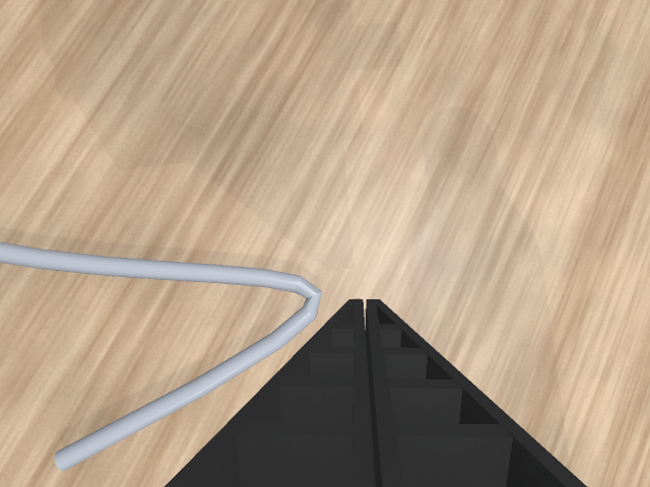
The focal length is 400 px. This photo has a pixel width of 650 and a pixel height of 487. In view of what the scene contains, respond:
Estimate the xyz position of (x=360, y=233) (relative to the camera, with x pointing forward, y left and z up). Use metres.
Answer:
(0.162, -0.015, 0.004)

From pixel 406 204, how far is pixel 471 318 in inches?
2.16

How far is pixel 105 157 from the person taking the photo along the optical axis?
0.506ft

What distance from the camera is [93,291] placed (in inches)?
5.88

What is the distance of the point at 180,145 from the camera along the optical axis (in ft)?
0.518

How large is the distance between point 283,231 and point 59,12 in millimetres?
116

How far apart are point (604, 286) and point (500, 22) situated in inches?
5.11

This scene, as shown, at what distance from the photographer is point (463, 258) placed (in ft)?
0.546

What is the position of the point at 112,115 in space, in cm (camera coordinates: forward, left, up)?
(15.6, 7.8, 4.8)

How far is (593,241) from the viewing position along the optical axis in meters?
0.174

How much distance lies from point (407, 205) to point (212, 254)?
0.262ft

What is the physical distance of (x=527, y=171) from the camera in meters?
0.174

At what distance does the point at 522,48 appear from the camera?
180 millimetres

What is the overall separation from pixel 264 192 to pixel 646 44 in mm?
201

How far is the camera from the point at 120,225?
6.01 inches

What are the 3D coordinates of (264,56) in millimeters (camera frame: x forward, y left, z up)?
(165, 24, 76)

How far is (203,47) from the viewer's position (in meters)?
0.162
